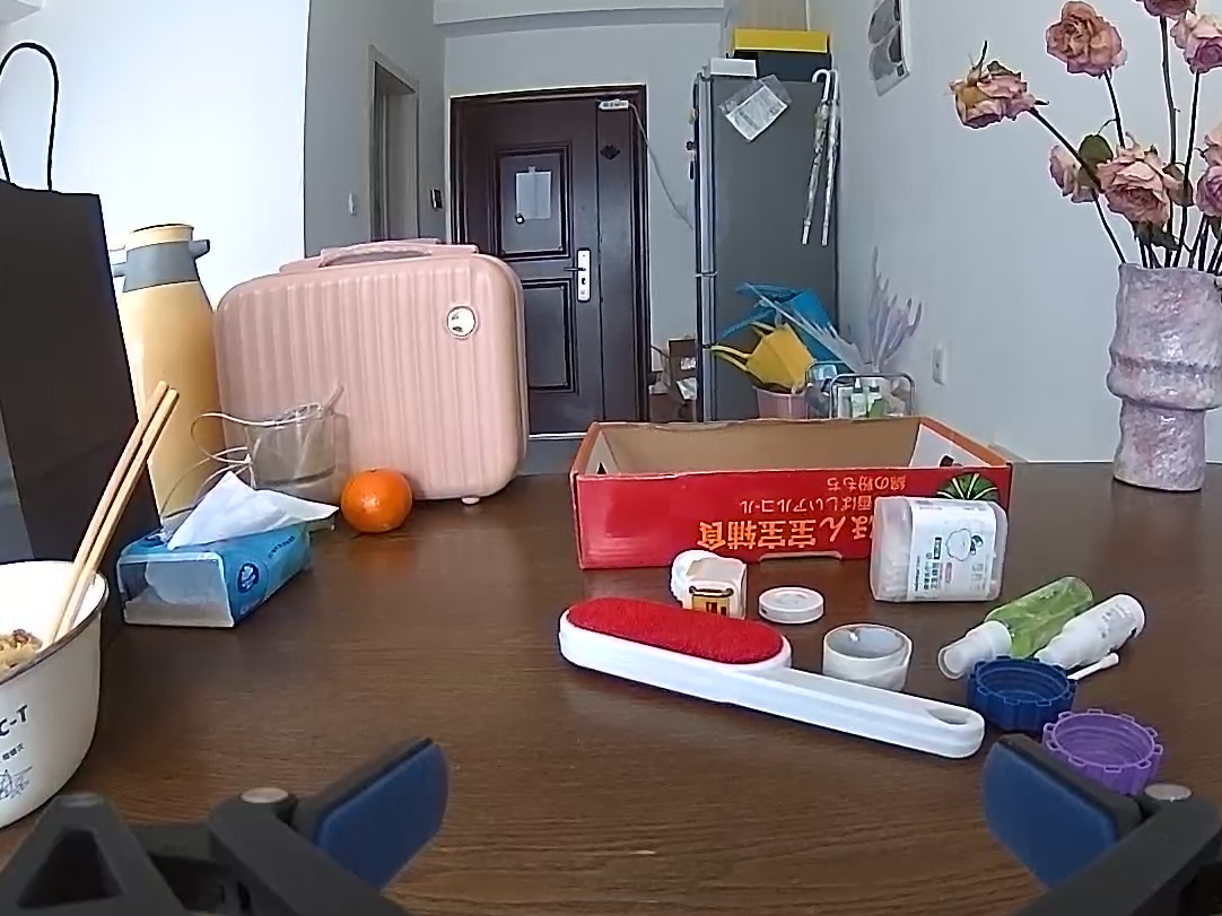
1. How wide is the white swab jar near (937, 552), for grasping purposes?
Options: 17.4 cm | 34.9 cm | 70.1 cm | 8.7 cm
8.7 cm
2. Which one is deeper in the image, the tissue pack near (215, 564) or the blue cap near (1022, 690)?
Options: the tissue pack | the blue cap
the tissue pack
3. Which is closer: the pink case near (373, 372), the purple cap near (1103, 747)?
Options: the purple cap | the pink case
the purple cap
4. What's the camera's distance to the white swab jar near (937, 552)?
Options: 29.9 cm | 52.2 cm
52.2 cm
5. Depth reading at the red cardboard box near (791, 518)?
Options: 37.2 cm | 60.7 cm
60.7 cm
